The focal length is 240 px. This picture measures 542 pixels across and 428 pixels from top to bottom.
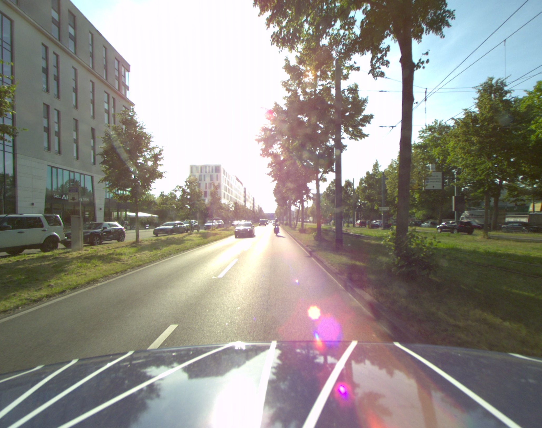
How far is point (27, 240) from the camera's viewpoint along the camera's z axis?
1055cm

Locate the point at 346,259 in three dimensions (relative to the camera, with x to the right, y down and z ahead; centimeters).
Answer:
(288, 172, 893)

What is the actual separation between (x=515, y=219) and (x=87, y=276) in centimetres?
5903

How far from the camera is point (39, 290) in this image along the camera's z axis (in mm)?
5731

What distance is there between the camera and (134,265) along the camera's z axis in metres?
8.78

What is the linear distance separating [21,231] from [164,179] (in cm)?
760

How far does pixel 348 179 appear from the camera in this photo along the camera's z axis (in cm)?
4428

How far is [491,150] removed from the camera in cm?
1358

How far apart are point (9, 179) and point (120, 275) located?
25.0 metres

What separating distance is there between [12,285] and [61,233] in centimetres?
718

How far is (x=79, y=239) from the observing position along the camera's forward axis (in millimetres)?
11536

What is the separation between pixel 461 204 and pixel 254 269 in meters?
32.8

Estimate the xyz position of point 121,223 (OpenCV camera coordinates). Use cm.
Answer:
(-2067, 128, 3315)

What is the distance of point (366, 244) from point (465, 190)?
35962mm

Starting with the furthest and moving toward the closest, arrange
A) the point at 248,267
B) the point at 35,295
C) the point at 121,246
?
1. the point at 121,246
2. the point at 248,267
3. the point at 35,295

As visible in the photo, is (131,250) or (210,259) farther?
(131,250)

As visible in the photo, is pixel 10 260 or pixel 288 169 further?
pixel 288 169

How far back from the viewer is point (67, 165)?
25789 millimetres

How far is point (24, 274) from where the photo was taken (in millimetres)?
7350

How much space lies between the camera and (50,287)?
6060mm

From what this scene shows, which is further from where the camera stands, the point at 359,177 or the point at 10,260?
the point at 359,177

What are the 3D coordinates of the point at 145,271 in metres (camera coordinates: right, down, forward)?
(-4.27, 1.98, 8.09)

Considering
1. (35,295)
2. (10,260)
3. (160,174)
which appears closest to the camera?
(35,295)
